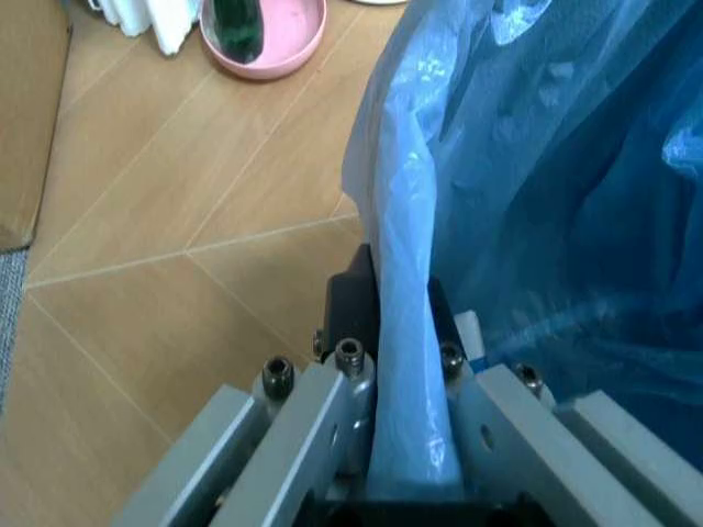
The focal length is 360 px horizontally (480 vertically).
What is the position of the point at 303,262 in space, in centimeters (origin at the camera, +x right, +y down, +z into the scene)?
(-5.9, -0.2, 46.7)

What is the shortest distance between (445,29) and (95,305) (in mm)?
485

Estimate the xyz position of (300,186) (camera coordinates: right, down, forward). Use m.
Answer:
(-0.069, -0.084, 0.507)

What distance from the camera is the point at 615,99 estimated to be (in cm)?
16.5

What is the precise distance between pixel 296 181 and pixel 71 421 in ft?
1.115

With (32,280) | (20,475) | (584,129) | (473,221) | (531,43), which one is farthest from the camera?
(32,280)

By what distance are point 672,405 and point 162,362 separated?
0.457 meters

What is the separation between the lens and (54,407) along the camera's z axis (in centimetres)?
39.5

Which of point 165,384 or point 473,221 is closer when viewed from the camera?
point 473,221

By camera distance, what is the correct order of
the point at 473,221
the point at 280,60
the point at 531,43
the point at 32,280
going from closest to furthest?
the point at 531,43
the point at 473,221
the point at 32,280
the point at 280,60

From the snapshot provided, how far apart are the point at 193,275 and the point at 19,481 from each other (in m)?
0.232

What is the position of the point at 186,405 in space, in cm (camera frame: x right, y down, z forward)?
(-18.4, 11.9, 40.1)

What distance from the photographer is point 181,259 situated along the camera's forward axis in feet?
1.514

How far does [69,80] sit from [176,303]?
14.07 inches

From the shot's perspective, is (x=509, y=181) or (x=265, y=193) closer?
(x=509, y=181)

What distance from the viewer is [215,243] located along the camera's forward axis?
471 mm

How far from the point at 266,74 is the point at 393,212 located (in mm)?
536

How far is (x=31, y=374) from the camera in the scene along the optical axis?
406 millimetres

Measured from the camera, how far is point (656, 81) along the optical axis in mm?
158

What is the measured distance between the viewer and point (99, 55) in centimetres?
57.6

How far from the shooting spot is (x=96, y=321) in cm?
43.0

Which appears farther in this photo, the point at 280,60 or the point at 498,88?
the point at 280,60

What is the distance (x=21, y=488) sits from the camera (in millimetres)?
368
